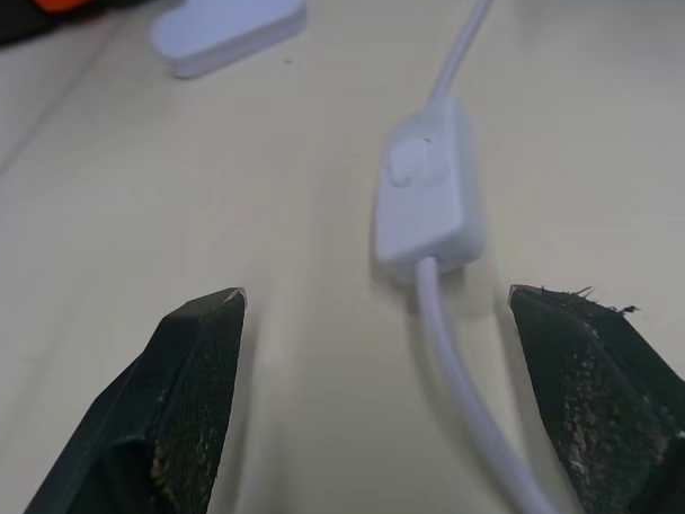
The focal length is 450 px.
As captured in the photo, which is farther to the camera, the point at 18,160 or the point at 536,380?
the point at 18,160

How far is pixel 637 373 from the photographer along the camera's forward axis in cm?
6.2

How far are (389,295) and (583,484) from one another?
0.06 meters

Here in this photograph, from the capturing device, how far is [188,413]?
6.8 centimetres

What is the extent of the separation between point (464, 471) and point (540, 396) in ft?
0.07

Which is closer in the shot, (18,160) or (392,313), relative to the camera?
(392,313)

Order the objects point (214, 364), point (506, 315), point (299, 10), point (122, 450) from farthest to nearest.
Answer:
point (299, 10) > point (506, 315) > point (214, 364) > point (122, 450)

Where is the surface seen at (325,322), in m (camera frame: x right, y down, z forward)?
(-0.004, 0.017, 0.116)

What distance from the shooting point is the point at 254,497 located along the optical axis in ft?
0.31

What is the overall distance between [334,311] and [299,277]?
0.050 feet

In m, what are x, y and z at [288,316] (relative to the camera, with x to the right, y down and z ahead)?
(-0.014, 0.016, 0.119)

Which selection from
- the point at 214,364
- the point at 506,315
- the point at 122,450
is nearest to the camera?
the point at 122,450

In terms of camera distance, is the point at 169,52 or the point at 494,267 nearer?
the point at 494,267

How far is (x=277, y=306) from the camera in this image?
0.397 ft

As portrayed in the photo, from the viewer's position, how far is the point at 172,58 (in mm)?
215

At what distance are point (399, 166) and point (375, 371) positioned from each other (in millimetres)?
51

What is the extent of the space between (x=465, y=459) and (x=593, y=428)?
0.095 feet

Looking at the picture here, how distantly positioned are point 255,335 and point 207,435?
43mm

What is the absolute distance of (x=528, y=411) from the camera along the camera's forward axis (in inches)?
3.60

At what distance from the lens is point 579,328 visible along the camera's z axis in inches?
2.84

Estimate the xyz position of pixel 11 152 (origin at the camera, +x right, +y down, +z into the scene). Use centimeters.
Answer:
(-16.2, -5.1, 21.8)

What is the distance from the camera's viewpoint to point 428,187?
0.10m

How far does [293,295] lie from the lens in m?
0.12
